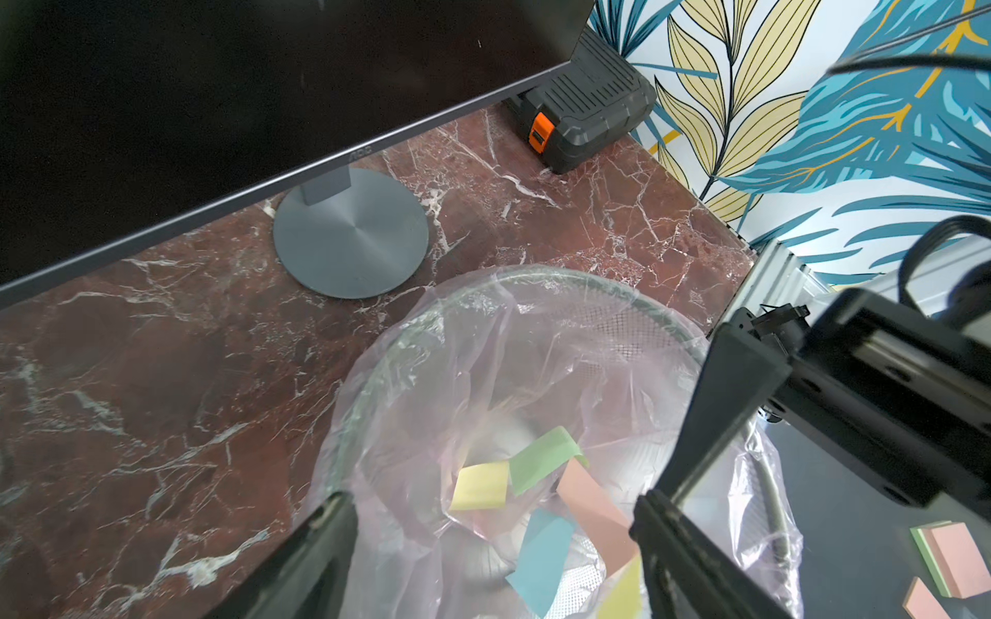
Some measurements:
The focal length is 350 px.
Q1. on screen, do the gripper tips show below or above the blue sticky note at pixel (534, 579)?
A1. Above

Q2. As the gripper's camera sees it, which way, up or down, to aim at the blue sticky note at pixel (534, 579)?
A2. Down

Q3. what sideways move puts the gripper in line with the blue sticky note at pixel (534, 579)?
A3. 3.5 centimeters to the right

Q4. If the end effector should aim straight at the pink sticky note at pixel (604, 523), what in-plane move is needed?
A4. 8.0 centimeters to the right / 15.8 centimeters down

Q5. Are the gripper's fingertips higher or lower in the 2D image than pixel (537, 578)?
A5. Higher

